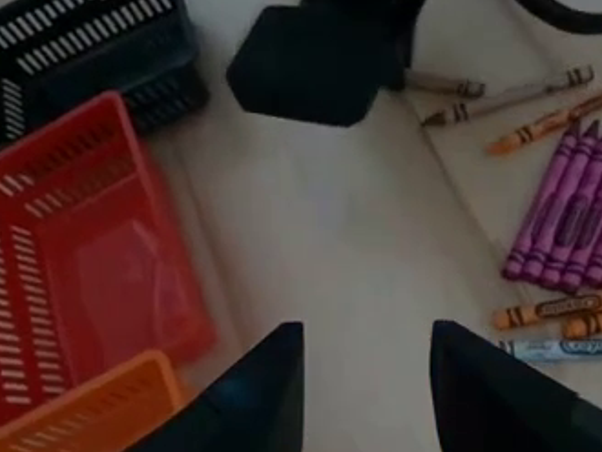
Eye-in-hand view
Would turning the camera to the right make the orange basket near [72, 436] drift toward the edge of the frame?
yes

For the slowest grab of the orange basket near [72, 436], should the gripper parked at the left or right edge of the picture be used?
right

